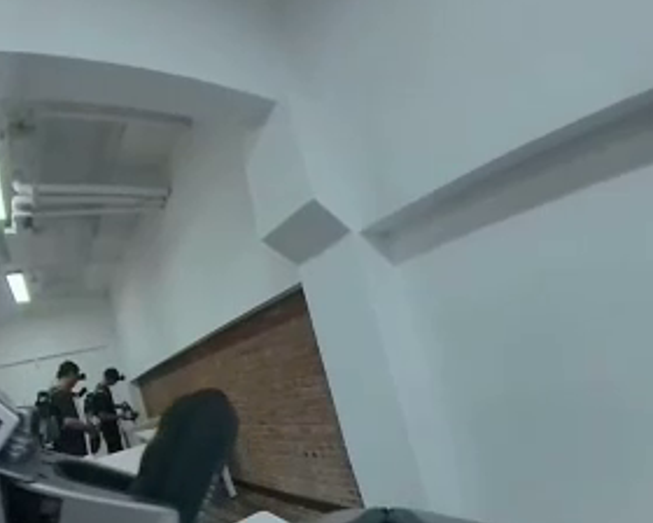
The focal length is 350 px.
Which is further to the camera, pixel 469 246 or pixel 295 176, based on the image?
pixel 295 176

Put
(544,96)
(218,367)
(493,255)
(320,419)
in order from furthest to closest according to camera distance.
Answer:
(218,367) > (320,419) > (493,255) > (544,96)

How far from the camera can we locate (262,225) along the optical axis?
4.844 feet

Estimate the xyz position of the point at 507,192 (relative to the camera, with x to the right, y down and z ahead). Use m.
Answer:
(0.557, -0.234, 1.023)

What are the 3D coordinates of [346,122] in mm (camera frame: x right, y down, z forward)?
(63, -520, 1317)

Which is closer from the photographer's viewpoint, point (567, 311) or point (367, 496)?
point (567, 311)

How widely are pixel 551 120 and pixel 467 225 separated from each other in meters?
0.44

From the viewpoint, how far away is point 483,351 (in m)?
1.08

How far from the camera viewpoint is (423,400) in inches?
47.46

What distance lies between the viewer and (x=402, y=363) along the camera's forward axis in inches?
47.80

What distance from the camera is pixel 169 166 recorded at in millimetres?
2837

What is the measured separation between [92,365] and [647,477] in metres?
5.80

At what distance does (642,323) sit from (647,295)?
0.262 feet

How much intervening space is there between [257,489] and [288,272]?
1743 millimetres

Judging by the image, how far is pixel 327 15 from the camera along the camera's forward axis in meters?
1.38

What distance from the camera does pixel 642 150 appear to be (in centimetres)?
71.8

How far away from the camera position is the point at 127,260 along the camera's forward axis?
3.92m

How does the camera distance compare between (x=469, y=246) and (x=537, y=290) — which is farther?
(x=469, y=246)

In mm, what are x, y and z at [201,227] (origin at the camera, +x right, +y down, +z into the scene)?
(-834, -236, 2402)

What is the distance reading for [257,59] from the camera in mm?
1382

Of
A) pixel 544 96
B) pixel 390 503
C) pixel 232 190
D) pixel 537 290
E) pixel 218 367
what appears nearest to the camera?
pixel 544 96

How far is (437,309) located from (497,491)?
733 millimetres

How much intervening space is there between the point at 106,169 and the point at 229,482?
8.662ft
